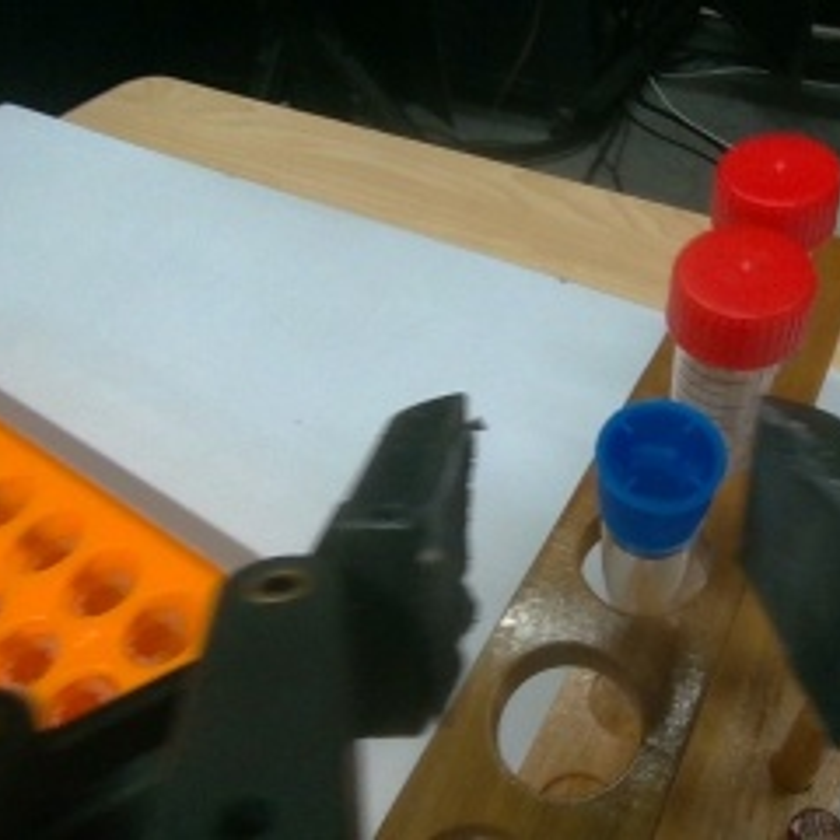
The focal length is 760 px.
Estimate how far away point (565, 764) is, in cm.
17.4
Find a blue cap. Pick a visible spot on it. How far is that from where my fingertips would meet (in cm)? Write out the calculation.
Where the fingertips would meet: at (594, 476), depth ≈ 11.2 cm
Blue cap: at (663, 446), depth ≈ 9.7 cm
Ahead = object depth - fingertip depth = 9.7 - 11.2 = -1.5 cm
Right of the fingertips ≈ 0.8 cm
Down from the fingertips ≈ -0.5 cm
Straight-line distance = √(ahead² + right² + down²) = √((-1.5)² + 0.8² + (-0.5)²) = 1.8 cm
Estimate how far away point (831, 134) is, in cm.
156.4
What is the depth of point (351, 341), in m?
0.299
